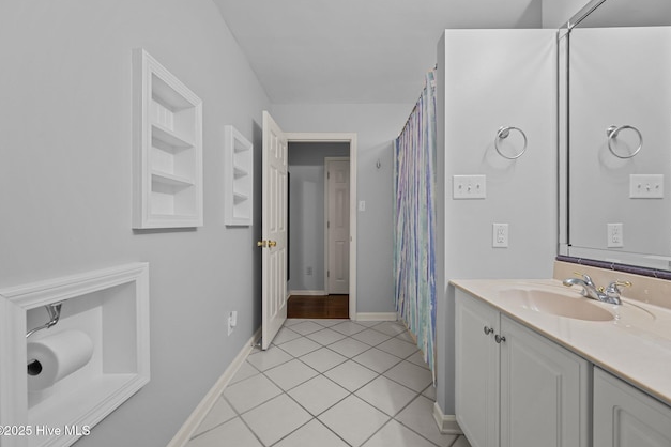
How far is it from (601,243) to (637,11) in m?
0.97

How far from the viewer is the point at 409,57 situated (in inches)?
90.0

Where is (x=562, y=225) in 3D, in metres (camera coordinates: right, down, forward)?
(1.19, 0.01, 1.46)

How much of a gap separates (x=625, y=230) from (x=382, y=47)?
1908 millimetres

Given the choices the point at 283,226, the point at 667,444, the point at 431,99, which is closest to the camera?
the point at 667,444

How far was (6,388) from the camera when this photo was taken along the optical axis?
60 centimetres

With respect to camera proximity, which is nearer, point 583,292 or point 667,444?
point 667,444

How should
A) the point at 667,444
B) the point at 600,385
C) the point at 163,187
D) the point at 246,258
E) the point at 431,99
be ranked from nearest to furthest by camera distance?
the point at 667,444, the point at 600,385, the point at 163,187, the point at 431,99, the point at 246,258

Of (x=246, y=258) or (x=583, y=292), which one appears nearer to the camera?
(x=583, y=292)

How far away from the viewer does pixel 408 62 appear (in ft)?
7.73

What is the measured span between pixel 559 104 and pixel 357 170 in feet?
6.44

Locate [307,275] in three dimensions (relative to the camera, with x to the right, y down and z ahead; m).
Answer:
(-0.43, 0.80, 4.30)

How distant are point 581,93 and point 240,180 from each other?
2203 mm

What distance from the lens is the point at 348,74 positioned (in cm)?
256

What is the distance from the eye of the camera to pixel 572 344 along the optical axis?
699 mm

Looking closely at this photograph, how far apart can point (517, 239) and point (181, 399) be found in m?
1.89

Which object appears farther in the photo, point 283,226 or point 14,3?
point 283,226

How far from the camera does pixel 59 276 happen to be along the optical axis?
767 millimetres

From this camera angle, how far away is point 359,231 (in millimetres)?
3217

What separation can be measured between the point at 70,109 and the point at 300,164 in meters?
3.54

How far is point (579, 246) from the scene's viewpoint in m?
1.39

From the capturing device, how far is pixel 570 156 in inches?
56.5

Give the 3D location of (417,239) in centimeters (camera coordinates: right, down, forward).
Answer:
(64, 12, 218)
